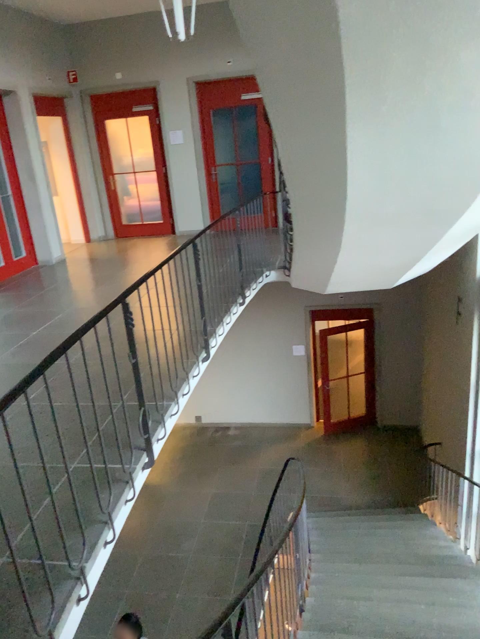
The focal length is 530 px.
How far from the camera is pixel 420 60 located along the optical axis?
191 centimetres

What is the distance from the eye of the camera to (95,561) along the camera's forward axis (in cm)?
228

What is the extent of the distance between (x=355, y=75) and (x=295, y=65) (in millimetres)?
234

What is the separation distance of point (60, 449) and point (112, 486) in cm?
95

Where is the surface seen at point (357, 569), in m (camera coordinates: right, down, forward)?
(1.08, 2.34, 4.83)

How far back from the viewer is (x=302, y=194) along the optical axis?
3.38 metres

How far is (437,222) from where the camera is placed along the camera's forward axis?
3.62 metres

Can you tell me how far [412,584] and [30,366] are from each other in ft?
12.1

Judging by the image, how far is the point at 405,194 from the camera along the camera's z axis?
310 cm

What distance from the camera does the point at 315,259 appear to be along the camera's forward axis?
478cm

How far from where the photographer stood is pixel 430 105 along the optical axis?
7.17ft

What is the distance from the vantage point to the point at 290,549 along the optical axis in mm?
3076

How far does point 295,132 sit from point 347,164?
13.9 inches

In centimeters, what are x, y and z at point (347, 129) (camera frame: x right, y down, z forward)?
(49, -83, 239)

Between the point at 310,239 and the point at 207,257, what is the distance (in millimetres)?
846

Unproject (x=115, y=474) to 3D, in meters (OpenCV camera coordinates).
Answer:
(-0.66, 0.86, 2.83)

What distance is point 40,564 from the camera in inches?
86.7
